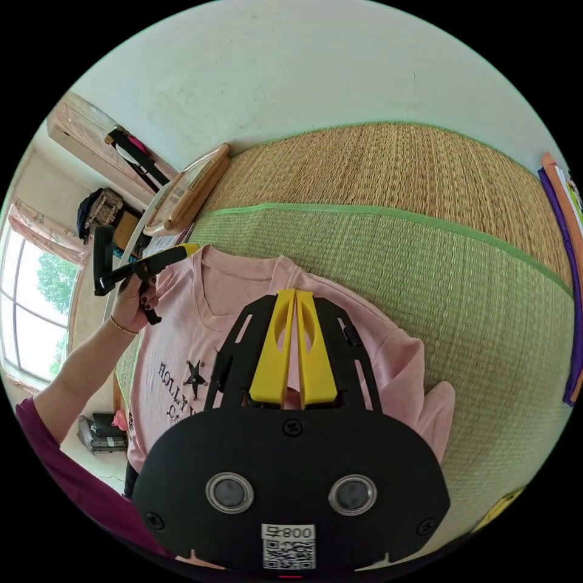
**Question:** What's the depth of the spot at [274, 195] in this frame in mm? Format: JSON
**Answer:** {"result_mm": 252}

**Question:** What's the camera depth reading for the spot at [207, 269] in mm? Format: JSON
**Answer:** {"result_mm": 272}

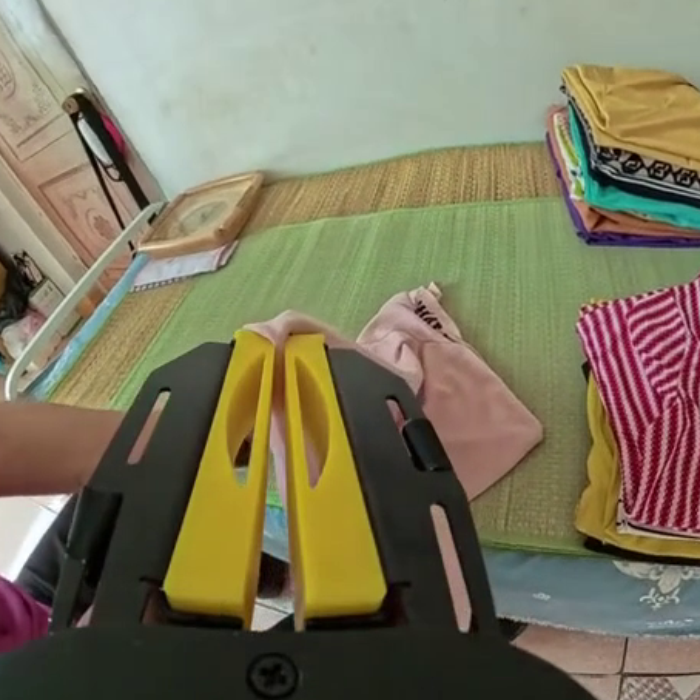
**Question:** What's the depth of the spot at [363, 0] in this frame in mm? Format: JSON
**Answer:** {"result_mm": 796}

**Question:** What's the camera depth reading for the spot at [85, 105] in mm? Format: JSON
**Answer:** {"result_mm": 1090}

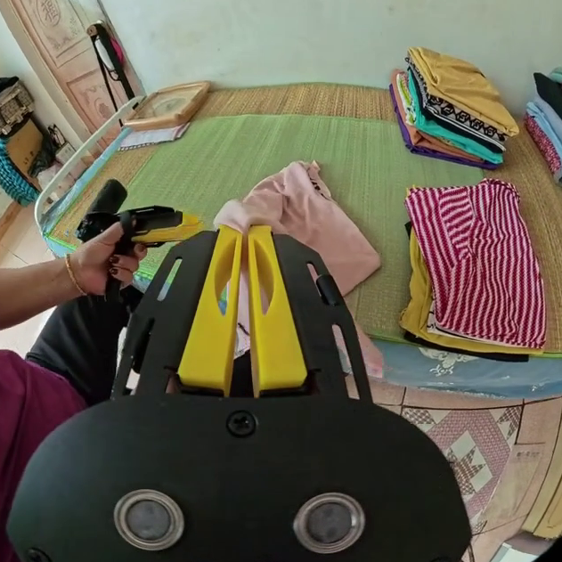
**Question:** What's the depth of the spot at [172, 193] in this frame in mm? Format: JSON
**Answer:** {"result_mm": 645}

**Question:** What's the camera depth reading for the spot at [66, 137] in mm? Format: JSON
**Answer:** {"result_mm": 1299}

